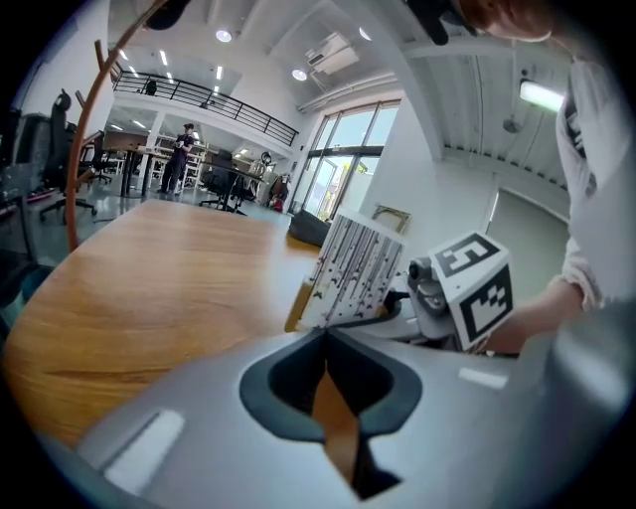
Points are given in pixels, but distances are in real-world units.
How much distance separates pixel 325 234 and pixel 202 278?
526 mm

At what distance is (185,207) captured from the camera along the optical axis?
471 millimetres

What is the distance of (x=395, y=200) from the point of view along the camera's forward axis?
105.48 inches

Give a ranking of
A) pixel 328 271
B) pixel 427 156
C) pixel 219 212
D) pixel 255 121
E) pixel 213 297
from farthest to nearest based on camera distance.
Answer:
pixel 255 121 → pixel 427 156 → pixel 219 212 → pixel 213 297 → pixel 328 271

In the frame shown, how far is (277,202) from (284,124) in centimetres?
325.9

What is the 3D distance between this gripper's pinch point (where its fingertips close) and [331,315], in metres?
0.03

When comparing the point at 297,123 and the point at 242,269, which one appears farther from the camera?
the point at 297,123

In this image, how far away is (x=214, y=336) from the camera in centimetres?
13.3

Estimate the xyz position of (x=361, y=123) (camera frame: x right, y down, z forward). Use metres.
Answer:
(1.191, -3.955, 3.580)

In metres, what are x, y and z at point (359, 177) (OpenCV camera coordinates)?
(1.006, -2.085, 3.679)

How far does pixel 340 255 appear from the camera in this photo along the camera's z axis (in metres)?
0.14

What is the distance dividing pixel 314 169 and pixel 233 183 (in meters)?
4.04

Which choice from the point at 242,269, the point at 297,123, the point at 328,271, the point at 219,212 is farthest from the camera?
the point at 297,123

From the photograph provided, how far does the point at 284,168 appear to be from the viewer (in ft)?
18.30

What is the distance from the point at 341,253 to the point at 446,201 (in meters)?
2.95

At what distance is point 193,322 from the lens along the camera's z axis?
13.3 cm

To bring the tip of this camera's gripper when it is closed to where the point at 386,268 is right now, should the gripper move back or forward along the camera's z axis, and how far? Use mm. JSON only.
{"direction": "forward", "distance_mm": 35}

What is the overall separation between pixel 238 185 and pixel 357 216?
99.02 inches

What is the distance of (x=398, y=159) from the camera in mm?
2607

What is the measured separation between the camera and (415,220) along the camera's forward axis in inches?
94.39

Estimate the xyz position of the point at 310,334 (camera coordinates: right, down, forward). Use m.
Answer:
(-0.007, 0.053, 0.094)

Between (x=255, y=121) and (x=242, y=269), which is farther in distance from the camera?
(x=255, y=121)

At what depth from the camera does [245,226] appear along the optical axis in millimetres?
549

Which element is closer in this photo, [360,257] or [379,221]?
[360,257]

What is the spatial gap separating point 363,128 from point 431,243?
378.9 centimetres

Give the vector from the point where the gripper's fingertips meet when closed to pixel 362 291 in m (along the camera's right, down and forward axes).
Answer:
(0.031, -0.019, 0.031)

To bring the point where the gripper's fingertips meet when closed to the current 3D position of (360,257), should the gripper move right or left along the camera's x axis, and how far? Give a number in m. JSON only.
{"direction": "right", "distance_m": 0.029}
